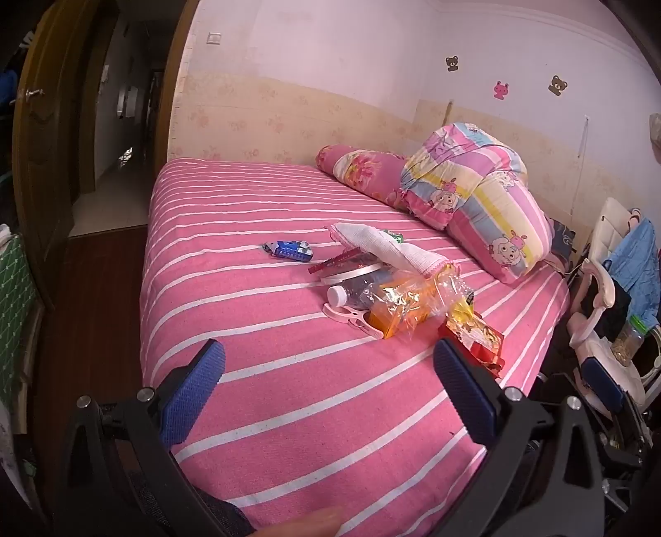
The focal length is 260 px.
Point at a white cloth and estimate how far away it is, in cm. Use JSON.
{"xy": [405, 256], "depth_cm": 33.3}
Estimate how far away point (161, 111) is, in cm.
104.1
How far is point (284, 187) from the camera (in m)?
0.929
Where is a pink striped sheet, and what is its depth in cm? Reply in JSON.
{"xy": [320, 414], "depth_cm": 23.3}
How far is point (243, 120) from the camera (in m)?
1.379
